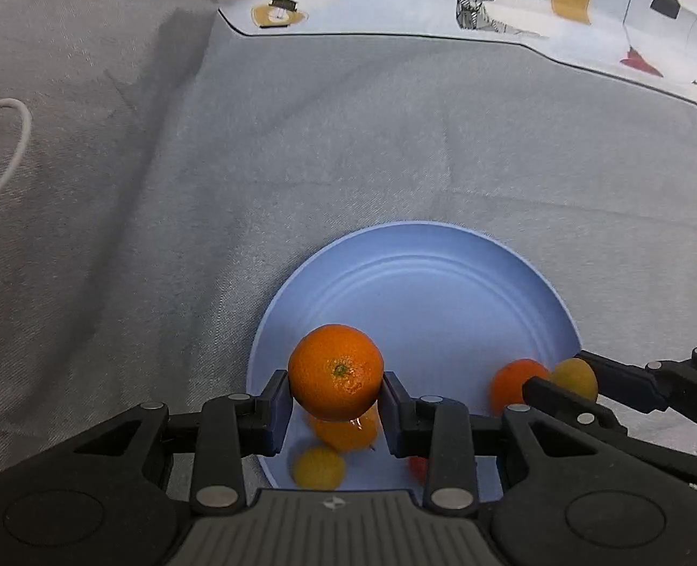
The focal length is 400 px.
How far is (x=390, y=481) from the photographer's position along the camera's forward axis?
19.3 cm

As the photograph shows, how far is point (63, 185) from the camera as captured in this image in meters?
0.154

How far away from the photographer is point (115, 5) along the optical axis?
17.6 centimetres

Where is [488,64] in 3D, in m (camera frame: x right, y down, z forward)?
(0.141, -0.219, 0.342)

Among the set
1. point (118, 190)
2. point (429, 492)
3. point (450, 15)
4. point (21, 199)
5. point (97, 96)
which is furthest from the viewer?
point (450, 15)

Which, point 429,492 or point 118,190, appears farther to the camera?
point 118,190

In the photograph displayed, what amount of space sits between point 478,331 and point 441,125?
175mm

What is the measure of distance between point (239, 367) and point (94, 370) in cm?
8.4

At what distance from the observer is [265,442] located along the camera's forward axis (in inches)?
3.83

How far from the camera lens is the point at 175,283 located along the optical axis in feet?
0.757

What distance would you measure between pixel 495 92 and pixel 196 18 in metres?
0.268

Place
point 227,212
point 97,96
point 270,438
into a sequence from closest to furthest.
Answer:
point 270,438, point 97,96, point 227,212

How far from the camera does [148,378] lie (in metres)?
0.206

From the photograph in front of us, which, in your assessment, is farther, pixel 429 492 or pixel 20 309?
pixel 20 309

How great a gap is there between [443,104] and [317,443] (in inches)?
11.11

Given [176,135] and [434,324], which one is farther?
[176,135]

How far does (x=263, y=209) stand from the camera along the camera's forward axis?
0.848 ft

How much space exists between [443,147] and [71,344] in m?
0.286

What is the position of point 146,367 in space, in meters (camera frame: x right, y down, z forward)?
(-0.118, 0.049, 0.208)

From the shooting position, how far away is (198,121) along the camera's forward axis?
11.37 inches

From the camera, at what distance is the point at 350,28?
0.361 meters

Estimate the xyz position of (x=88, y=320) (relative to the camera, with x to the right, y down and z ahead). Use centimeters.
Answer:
(-14.2, 2.0, 18.5)

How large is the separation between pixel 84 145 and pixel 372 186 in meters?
0.188
